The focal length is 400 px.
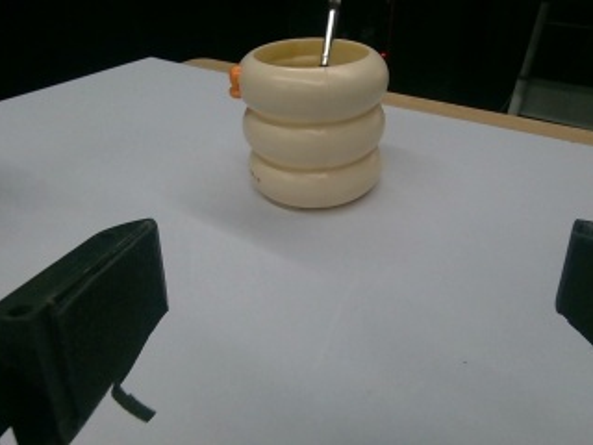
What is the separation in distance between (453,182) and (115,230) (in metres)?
0.283

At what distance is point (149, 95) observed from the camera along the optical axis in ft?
1.684

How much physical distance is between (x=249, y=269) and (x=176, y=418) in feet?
0.305

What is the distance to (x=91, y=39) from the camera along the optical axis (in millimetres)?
1264

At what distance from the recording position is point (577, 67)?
1.358 metres

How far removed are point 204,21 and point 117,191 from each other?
54.56 inches

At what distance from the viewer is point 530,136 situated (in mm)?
375

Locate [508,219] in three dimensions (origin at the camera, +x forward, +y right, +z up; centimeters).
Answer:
(26.9, 14.8, 0.2)

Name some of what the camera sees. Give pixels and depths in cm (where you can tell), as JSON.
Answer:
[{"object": "cup", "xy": [315, 121], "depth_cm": 24.7}, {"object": "pen", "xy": [330, 32]}]

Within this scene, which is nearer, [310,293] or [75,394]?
[75,394]

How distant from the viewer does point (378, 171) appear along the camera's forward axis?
0.294m

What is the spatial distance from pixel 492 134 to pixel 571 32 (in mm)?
1334

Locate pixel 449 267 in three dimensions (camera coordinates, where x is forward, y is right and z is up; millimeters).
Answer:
(236, 92, -27)

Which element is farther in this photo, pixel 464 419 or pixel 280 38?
pixel 280 38

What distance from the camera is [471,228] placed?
0.868 ft

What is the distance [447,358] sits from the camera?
0.186 meters

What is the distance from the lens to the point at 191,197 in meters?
0.317

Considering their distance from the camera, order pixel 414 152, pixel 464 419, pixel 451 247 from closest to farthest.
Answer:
pixel 464 419 < pixel 451 247 < pixel 414 152
